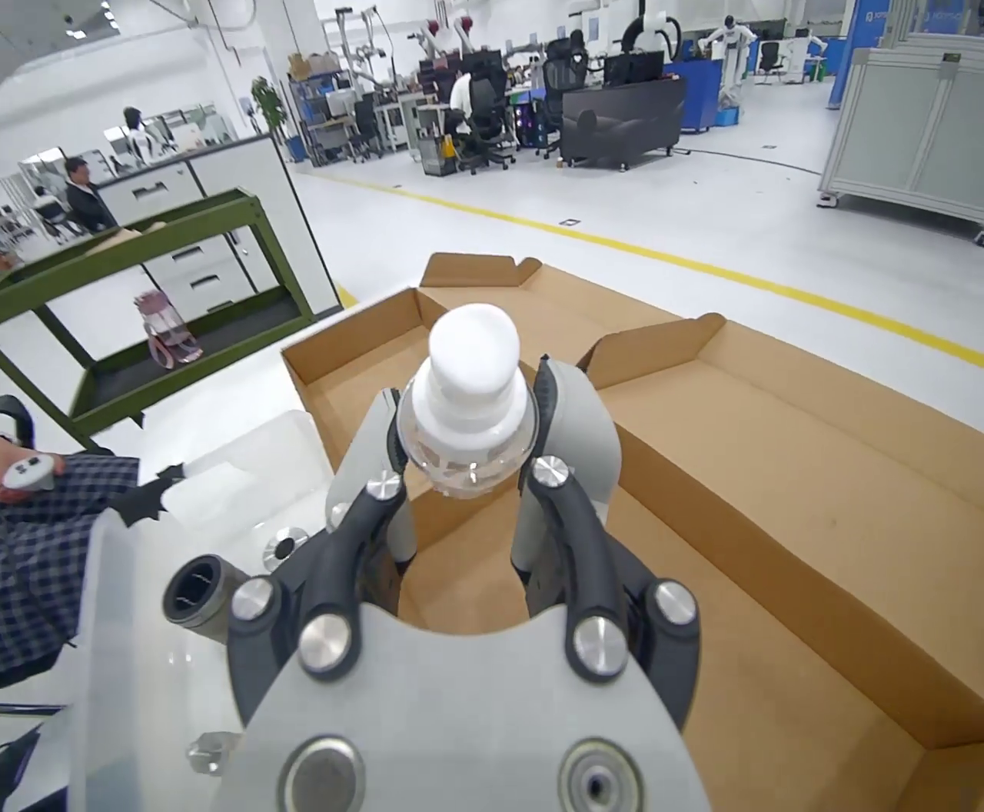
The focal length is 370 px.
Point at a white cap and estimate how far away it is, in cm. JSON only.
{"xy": [470, 393], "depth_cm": 7.9}
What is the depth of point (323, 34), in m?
5.184
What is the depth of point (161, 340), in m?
1.041
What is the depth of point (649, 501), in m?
0.307
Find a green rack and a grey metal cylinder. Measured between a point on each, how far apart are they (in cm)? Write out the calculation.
Green rack: pixel (124, 381), depth ≈ 101.8 cm
Grey metal cylinder: pixel (200, 593), depth ≈ 29.0 cm
Offset in the image plane ≈ 79.7 cm
Depth offset = 101.8 - 29.0 = 72.8 cm
Straight-line distance = √(offset in the image plane² + depth offset²) = √(79.7² + 72.8²) = 107.9 cm
